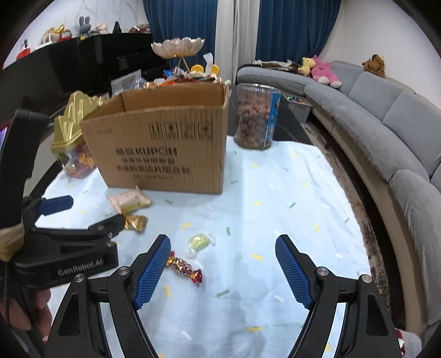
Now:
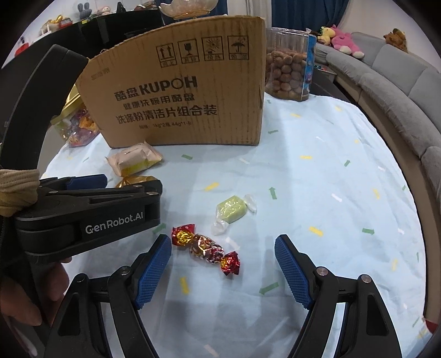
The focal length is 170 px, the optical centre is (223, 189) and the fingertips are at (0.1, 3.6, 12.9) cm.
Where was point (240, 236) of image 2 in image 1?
[204, 259]
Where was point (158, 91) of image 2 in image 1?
[149, 154]
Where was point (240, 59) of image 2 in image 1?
[206, 139]
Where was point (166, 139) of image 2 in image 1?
[153, 186]
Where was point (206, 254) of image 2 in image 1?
[181, 269]
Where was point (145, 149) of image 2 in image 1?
[138, 195]
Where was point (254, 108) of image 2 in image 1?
[216, 171]
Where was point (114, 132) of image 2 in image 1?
[112, 175]
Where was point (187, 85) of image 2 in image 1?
[170, 153]
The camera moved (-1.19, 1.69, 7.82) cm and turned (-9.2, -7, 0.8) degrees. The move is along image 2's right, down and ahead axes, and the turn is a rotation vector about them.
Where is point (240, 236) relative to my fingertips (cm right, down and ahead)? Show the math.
In image 1: (204, 259)
Lens distortion: too large to triangulate
Depth by eye ≈ 14.1 cm
Right of the camera = (x - centre x) × depth / focal length = (240 - 223) × 14.1 / 170 = 1.4 cm
Down from the camera = (y - centre y) × depth / focal length = (236 - 189) × 14.1 / 170 = 3.9 cm
Offset = (right, down, depth) - fingertips = (1.4, 3.9, 14.1) - (0.1, 3.6, 12.9) = (1.3, 0.3, 1.2) cm
Between the fingers? maybe
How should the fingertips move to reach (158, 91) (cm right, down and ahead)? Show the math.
In image 1: (149, 154)
Lens distortion: too large to triangulate
Depth by eye ≈ 14.6 cm
Right of the camera ≈ -6.7 cm
Down from the camera ≈ -10.2 cm
Offset = (right, down, depth) - fingertips = (-6.7, -10.2, 14.6) - (0.1, 3.6, 12.9) = (-6.8, -13.8, 1.7) cm
Between the fingers? no
